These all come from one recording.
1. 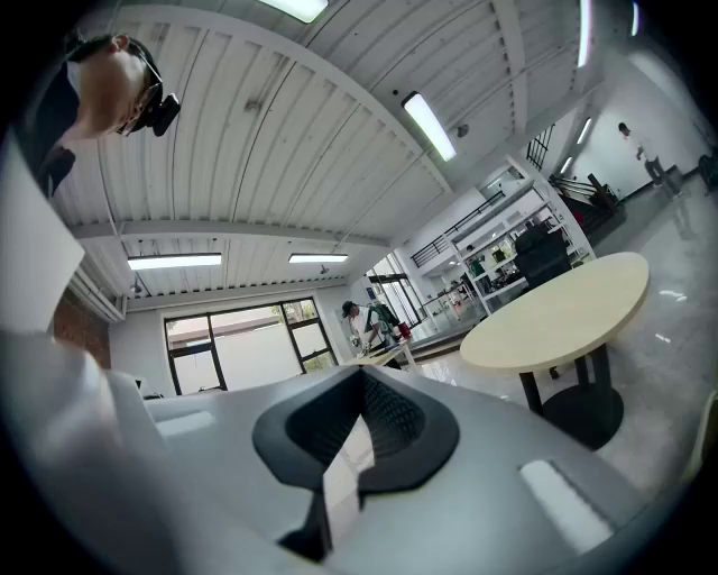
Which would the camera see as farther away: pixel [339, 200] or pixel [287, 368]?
pixel [287, 368]
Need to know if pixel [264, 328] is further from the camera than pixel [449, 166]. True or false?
true
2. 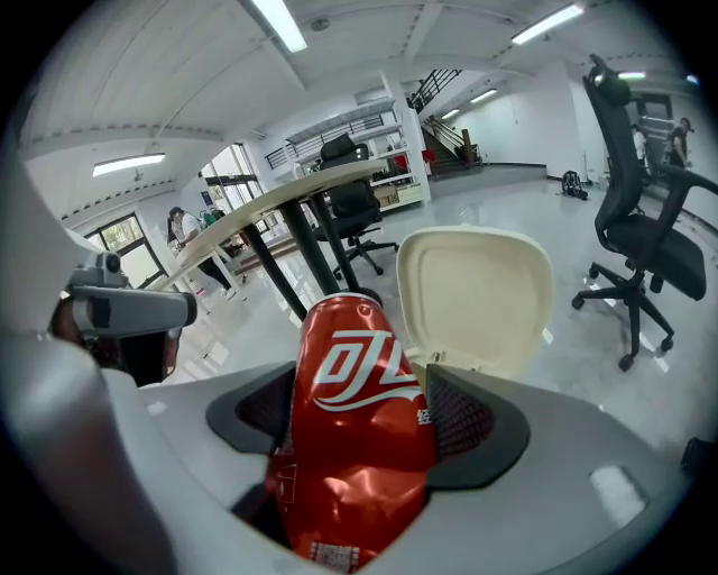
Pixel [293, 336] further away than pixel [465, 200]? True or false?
false
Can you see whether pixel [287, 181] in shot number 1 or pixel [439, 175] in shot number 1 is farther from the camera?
pixel [439, 175] in shot number 1
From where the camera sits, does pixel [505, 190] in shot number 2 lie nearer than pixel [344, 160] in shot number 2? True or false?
false
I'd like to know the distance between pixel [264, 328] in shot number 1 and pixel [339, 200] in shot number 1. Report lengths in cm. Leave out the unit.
329
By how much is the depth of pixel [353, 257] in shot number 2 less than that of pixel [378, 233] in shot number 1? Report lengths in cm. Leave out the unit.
218
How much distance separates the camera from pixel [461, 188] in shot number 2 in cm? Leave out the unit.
303
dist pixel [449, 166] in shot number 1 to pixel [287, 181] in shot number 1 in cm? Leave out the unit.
267
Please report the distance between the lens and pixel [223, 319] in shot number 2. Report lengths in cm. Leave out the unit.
169
